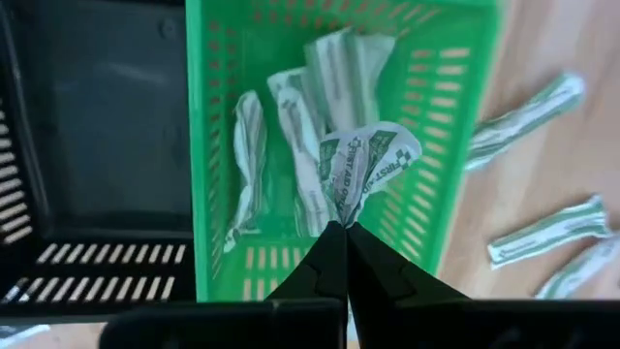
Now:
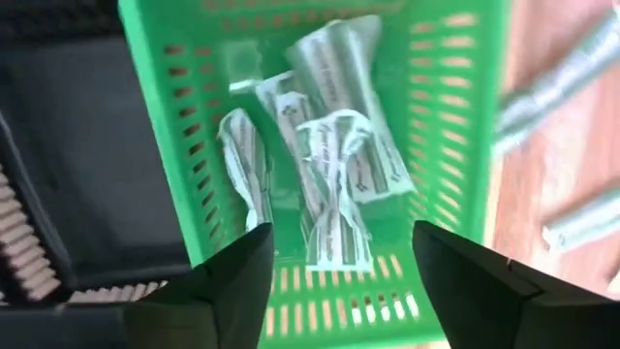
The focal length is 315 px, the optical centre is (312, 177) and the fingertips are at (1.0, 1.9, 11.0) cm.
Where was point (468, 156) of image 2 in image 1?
[445, 165]
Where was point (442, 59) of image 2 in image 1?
[435, 82]
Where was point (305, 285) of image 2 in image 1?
[283, 263]
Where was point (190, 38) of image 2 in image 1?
[227, 19]
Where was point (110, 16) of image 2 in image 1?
out of view
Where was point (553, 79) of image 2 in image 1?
[515, 117]
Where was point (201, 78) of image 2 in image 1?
[226, 55]
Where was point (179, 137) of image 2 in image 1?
[206, 104]
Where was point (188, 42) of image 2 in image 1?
[224, 21]
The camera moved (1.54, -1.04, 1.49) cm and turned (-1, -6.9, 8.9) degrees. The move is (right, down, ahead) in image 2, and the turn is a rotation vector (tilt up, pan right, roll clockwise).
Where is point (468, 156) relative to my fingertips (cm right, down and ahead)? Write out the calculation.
In image 1: (445, 165)
Lens distortion: small
Without the rotation = (445, 165) rotated by (1, 6.9, -8.9) degrees = (488, 134)
Disparity in y = 134 - 156 = -22 px
Pixels from centre = 134 - 177 = -43 px
Depth = (focal length × move down - pixels from centre × move ahead) / disparity = (315 × (-1.04) - (-43) × 1.49) / (-22) = (-327.6 - (-64.07)) / (-22) = -263.53 / (-22) = 12.0 cm
Right of the camera = (x - centre x) × depth / focal length = (468 - 312) × 12.0 / 315 = 5.9 cm
Down from the camera = (y - centre y) × depth / focal length = (156 - 177) × 12.0 / 315 = -0.8 cm
Offset = (right, down, depth) - fingertips = (5.9, -0.8, 12.0) - (1.0, 1.9, 11.0) = (4.9, -2.7, 1.0) cm
Between the fingers? no
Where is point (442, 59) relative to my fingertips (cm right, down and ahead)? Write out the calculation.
In image 1: (435, 82)
Lens distortion: small
Without the rotation = (435, 82) rotated by (1, 6.9, -8.9) degrees = (464, 49)
Disparity in x = 464 - 442 = 22 px
Pixels from centre = 464 - 312 = 152 px
Depth = (focal length × move right - pixels from centre × move ahead) / disparity = (315 × 1.54 - 152 × 1.49) / 22 = (485.1 - 226.48) / 22 = 258.62 / 22 = 11.8 cm
Right of the camera = (x - centre x) × depth / focal length = (442 - 312) × 11.8 / 315 = 4.9 cm
Down from the camera = (y - centre y) × depth / focal length = (59 - 177) × 11.8 / 315 = -4.4 cm
Offset = (right, down, depth) - fingertips = (4.9, -4.4, 11.8) - (1.0, 1.9, 11.0) = (3.9, -6.3, 0.8) cm
Between the fingers? no
